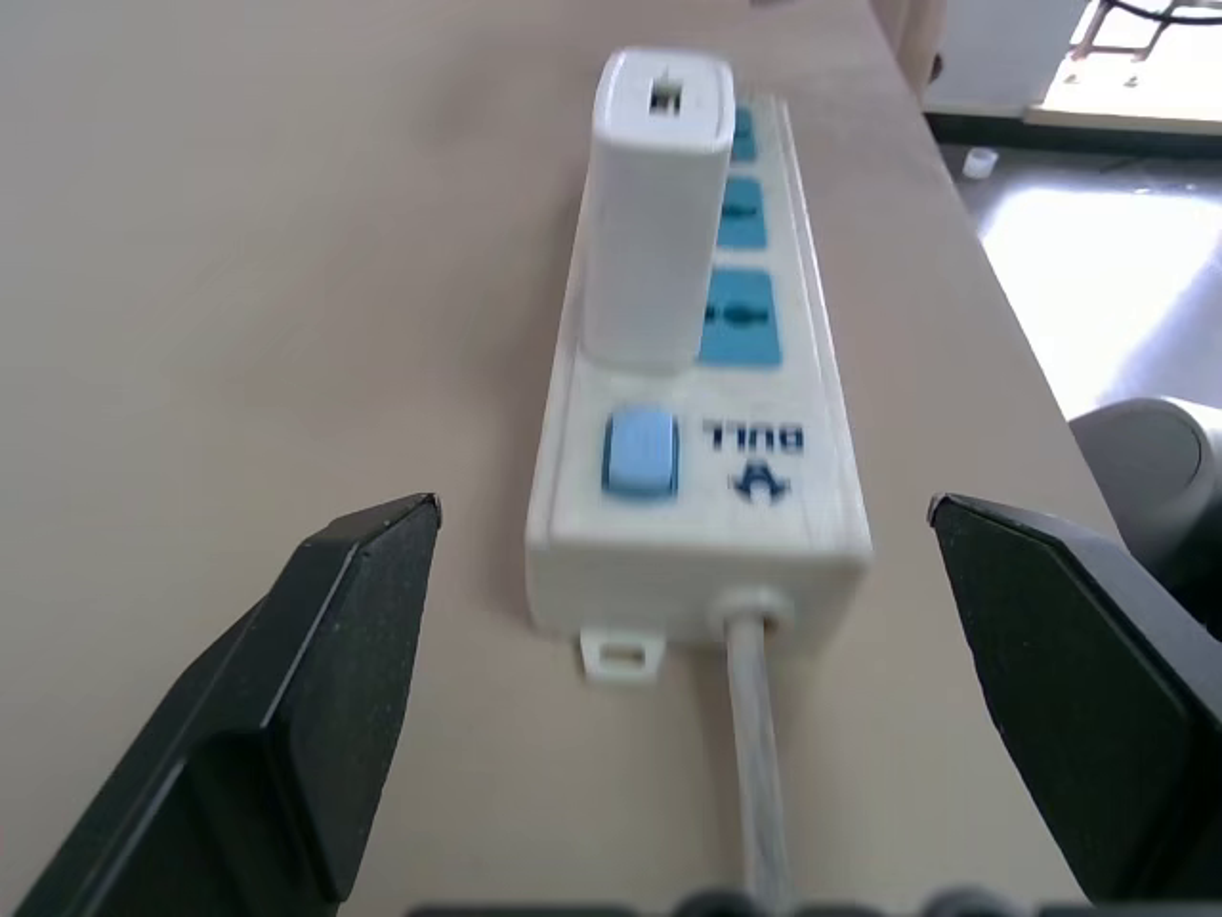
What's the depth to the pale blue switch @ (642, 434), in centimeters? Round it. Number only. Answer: 14
